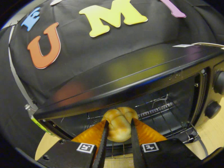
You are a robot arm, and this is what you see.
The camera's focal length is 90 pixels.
nearer item, the surface at <73, 110> vs the surface at <68, 39>: The surface at <73, 110>.
the surface at <60, 39> or the surface at <171, 111> in front: The surface at <171, 111>.
measured distance the surface at <72, 56> to the surface at <73, 110>: 447 millimetres.
measured depth of the surface at <81, 70>: 463 millimetres.
3D distance between the surface at <60, 39> and the surface at <68, 39>: 61 millimetres.
depth to the surface at <72, 56>: 447 millimetres.
